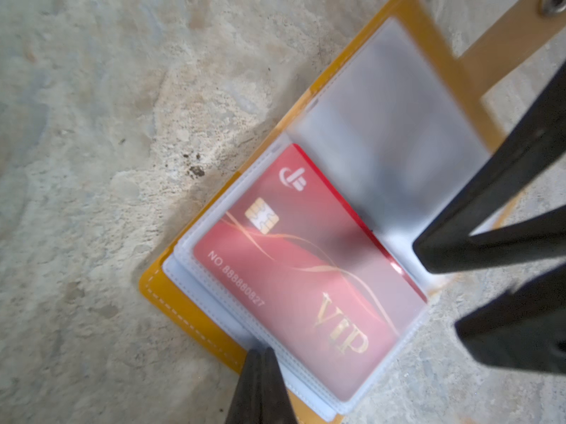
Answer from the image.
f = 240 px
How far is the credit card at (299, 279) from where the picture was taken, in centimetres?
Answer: approximately 9.0 centimetres
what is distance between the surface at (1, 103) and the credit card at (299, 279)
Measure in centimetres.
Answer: approximately 12.2 centimetres
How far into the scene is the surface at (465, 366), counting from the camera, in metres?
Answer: approximately 0.140 metres
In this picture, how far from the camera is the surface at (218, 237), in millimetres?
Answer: approximately 83 millimetres
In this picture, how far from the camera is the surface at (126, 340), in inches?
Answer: approximately 3.2 inches
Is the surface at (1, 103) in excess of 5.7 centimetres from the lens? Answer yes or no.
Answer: yes
